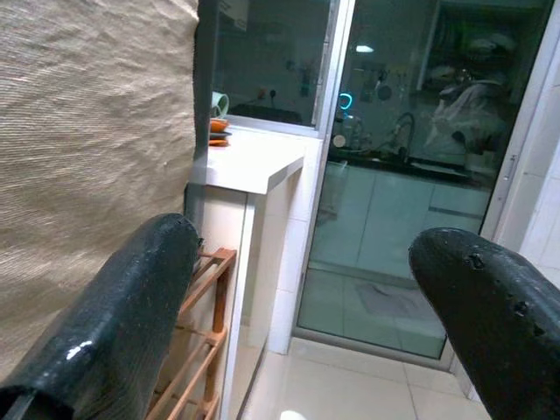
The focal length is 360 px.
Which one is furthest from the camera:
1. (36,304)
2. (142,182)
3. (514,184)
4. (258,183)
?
(514,184)

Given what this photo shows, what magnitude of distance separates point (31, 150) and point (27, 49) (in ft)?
0.198

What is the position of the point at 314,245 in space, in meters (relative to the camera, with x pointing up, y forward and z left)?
(-0.125, 1.264, -0.127)

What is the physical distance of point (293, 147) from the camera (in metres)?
1.057

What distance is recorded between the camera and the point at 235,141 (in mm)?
1003

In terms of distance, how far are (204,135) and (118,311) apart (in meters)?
0.451

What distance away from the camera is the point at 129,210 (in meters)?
0.340

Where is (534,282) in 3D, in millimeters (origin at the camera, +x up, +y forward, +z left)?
(-13, 65, -46)

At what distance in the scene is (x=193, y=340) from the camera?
2.069 feet

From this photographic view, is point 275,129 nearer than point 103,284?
No

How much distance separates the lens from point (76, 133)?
26.1cm

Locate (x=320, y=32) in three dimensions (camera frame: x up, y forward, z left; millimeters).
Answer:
(509, 1018, -120)

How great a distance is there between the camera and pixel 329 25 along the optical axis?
1.006 m

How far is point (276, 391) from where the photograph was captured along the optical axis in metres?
1.059

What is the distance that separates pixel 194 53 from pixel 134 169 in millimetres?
175

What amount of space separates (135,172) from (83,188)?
65 mm

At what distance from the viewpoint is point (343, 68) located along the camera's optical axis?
3.463 feet

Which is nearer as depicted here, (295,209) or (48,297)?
(48,297)

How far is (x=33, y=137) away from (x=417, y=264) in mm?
243

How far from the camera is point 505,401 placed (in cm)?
6.9

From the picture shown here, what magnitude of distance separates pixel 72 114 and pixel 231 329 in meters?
0.583

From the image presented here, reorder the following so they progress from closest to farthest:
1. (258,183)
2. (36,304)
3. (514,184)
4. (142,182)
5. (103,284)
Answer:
(103,284) < (36,304) < (142,182) < (258,183) < (514,184)

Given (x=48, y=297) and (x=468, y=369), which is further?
(x=48, y=297)
